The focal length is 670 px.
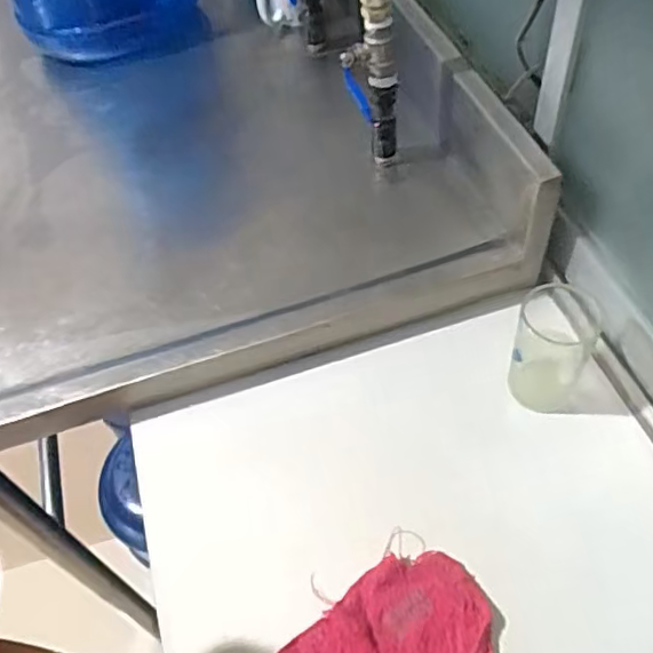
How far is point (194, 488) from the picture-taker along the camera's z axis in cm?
61.9

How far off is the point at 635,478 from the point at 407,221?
325 mm

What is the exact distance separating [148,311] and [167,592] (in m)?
0.258

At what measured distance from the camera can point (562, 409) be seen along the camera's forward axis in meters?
0.575

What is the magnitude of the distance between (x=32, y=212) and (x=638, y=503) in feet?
2.243

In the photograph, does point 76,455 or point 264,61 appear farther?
point 76,455

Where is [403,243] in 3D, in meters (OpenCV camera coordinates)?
(0.079, -0.086, 0.690)

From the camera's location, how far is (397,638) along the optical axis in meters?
0.481

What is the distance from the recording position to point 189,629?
600mm

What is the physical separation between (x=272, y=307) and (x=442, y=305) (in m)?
0.160

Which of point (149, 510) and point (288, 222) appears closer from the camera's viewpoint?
point (149, 510)

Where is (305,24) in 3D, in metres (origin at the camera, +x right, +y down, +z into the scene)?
(-0.026, -0.386, 0.851)

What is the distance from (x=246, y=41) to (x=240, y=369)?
0.520 meters

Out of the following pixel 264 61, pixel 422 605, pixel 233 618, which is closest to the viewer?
pixel 422 605

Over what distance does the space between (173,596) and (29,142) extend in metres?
0.571

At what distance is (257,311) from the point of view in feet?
2.040

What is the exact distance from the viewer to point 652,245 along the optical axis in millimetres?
579

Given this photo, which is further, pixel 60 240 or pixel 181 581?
pixel 60 240

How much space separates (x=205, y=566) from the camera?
61.4cm

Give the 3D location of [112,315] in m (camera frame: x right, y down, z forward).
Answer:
(-0.204, -0.011, 0.636)

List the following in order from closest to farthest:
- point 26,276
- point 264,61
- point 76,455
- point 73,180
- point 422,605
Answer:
point 422,605
point 26,276
point 73,180
point 264,61
point 76,455

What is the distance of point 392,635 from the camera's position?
48.4cm

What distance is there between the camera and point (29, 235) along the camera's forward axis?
71.0 centimetres
